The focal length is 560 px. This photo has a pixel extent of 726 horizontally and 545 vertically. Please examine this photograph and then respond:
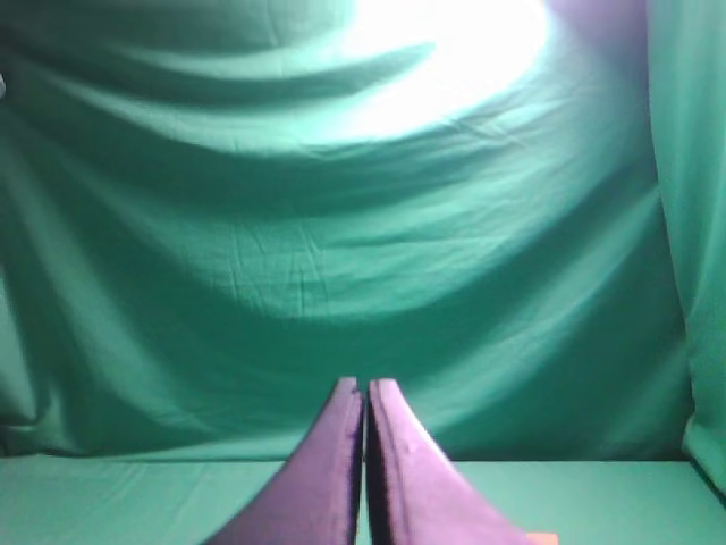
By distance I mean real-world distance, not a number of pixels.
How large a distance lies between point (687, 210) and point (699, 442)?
26.3 cm

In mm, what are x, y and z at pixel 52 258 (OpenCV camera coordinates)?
(-380, 8, 682)

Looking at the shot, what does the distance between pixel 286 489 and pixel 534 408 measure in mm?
639

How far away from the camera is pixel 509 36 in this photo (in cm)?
59.5

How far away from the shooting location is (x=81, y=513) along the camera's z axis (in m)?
0.652

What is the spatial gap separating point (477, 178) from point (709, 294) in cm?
26.3

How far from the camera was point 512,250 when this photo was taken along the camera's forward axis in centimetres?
62.9

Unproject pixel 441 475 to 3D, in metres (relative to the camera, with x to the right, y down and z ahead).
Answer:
(0.011, 0.032, 0.081)

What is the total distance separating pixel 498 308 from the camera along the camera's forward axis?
649 millimetres

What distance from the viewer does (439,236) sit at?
640 millimetres

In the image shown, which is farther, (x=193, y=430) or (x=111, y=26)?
(x=193, y=430)

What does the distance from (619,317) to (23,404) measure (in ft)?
2.427

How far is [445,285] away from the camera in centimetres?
64.2

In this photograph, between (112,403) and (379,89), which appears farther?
(112,403)

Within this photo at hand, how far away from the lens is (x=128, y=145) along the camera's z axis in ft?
2.078

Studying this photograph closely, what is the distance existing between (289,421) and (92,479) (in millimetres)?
268

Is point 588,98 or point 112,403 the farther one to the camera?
point 112,403

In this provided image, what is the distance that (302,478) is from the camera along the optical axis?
0.079 meters

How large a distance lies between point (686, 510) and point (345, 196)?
0.471 m

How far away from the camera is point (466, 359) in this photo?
2.174 feet

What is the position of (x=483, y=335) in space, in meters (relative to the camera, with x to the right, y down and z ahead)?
(0.139, 0.099, 0.657)
